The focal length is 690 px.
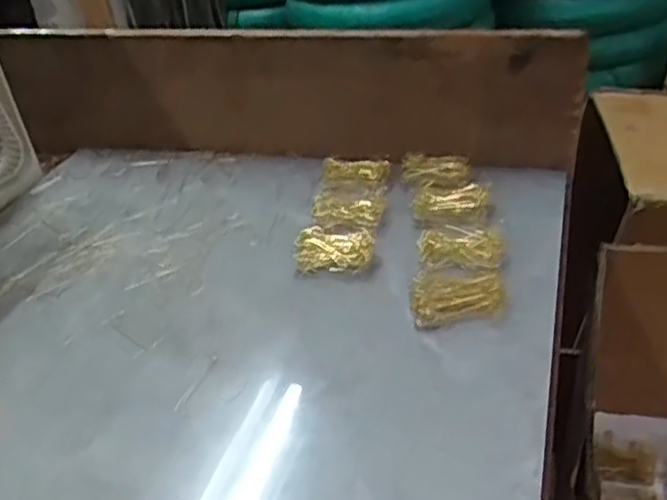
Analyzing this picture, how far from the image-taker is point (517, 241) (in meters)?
0.602

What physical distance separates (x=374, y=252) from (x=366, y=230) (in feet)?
0.094

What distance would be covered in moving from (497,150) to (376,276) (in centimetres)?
30.7

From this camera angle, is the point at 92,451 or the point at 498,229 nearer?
the point at 92,451

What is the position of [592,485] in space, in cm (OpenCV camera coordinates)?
(18.3, 16.7, 48.5)

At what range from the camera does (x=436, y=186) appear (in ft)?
2.265

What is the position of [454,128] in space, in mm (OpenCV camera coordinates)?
(140, -140, 791)

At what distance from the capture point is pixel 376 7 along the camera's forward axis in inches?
52.74

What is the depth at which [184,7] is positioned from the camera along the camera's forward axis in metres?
1.683

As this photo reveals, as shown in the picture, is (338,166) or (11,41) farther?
(11,41)

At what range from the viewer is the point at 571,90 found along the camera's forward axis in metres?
0.668

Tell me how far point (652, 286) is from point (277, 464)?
465 millimetres

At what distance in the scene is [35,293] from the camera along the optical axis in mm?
639

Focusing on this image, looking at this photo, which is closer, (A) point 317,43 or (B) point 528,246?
(B) point 528,246

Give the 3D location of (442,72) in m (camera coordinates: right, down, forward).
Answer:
(0.108, -0.176, 0.681)

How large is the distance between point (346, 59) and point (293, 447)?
1.365ft

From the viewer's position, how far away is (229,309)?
0.581 metres

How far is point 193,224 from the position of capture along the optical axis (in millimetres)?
699

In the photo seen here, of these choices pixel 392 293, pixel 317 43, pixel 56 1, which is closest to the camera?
pixel 392 293

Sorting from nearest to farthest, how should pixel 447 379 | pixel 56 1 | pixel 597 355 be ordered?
pixel 447 379
pixel 597 355
pixel 56 1

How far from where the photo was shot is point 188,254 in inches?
26.09

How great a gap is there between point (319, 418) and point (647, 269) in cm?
41.1

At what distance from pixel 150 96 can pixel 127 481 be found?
1.727ft
